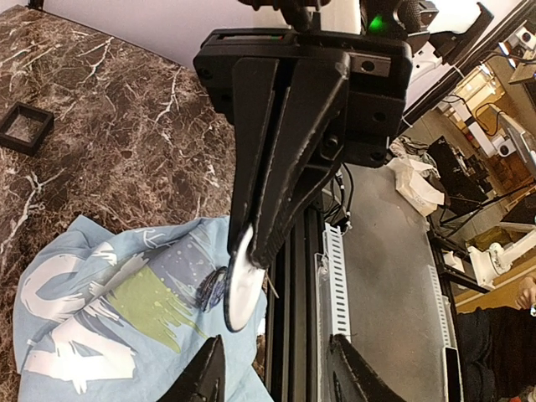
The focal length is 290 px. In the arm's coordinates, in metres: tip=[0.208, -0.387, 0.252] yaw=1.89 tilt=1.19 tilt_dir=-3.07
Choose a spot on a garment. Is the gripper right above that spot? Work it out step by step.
Garment: pixel (110, 324)
Going straight down, the gripper lands at: (167, 375)
Offset right in the picture ~ -0.055 m
Offset up in the picture ~ 0.031 m
Picture right, in the arm's axes = (cos(yaw), sin(yaw)) = (cos(1.89), sin(1.89)) = (-0.314, 0.949)
Picture up, in the arm's axes = (-sin(yaw), cos(yaw)) = (-0.949, -0.314)
Move = offset right * picture right + offset up * picture up = -0.055 * (-0.314, 0.949) + 0.031 * (-0.949, -0.314) = (-0.012, -0.062) m
Target = tip + move = (0.208, -0.387) + (-0.012, -0.062) = (0.196, -0.449) m
Distance to move = sqrt((-0.012)**2 + (-0.062)**2) = 0.063 m
Lined up (within 0.02 m)? 0.063 >= 0.02, so no
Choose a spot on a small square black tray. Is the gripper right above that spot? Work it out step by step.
Small square black tray: pixel (19, 109)
Going straight down, the gripper lands at: (167, 375)
Offset right in the picture ~ -0.285 m
Offset up in the picture ~ 0.271 m
Picture right, in the arm's axes = (cos(yaw), sin(yaw)) = (cos(1.89), sin(1.89)) = (-0.314, 0.949)
Picture up, in the arm's axes = (-sin(yaw), cos(yaw)) = (-0.949, -0.314)
Move = offset right * picture right + offset up * picture up = -0.285 * (-0.314, 0.949) + 0.271 * (-0.949, -0.314) = (-0.168, -0.356) m
Target = tip + move = (0.208, -0.387) + (-0.168, -0.356) = (0.040, -0.743) m
Distance to move = sqrt((-0.168)**2 + (-0.356)**2) = 0.394 m
Lined up (within 0.02 m)? 0.394 >= 0.02, so no
